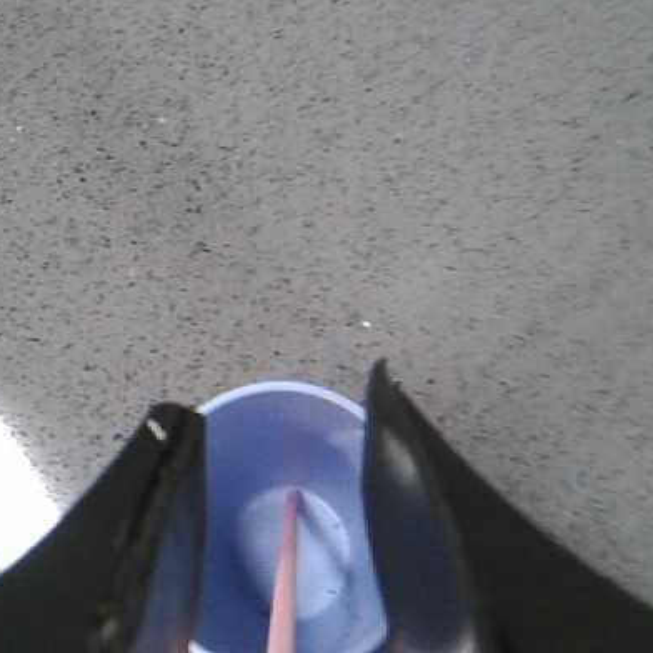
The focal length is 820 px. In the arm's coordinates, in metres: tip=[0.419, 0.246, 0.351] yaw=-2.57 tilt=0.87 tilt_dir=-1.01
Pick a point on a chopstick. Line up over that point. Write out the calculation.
Chopstick: pixel (285, 572)
Going straight down, the gripper lands at: (283, 588)
Error right in the picture: about 0.001 m
Error up in the picture: about 0.007 m
Picture right, in the arm's axes = (cos(yaw), sin(yaw)) = (cos(-2.57), sin(-2.57)) = (-0.841, -0.541)
Picture up, in the arm's axes = (-sin(yaw), cos(yaw)) = (0.541, -0.841)
Move = error right * picture right + error up * picture up = 0.001 * (-0.841, -0.541) + 0.007 * (0.541, -0.841) = (0.003, -0.006) m
New position = tip + move = (0.419, 0.246) + (0.003, -0.006) = (0.422, 0.240) m
Length of the move = sqrt(0.003^2 + (-0.006)^2) = 0.007 m
Lined up before moving (within 0.02 m)? 0.007 < 0.02, so yes
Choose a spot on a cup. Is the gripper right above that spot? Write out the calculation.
Cup: pixel (239, 493)
Going straight down, the gripper lands at: (283, 588)
Error right in the picture: about -0.015 m
Error up in the picture: about 0.036 m
Picture right, in the arm's axes = (cos(yaw), sin(yaw)) = (cos(-2.57), sin(-2.57)) = (-0.841, -0.541)
Picture up, in the arm's axes = (-sin(yaw), cos(yaw)) = (0.541, -0.841)
Move = error right * picture right + error up * picture up = -0.015 * (-0.841, -0.541) + 0.036 * (0.541, -0.841) = (0.032, -0.022) m
New position = tip + move = (0.419, 0.246) + (0.032, -0.022) = (0.451, 0.224) m
Length of the move = sqrt(0.032^2 + (-0.022)^2) = 0.039 m
Lined up (within 0.02 m)? 0.039 >= 0.02, so no
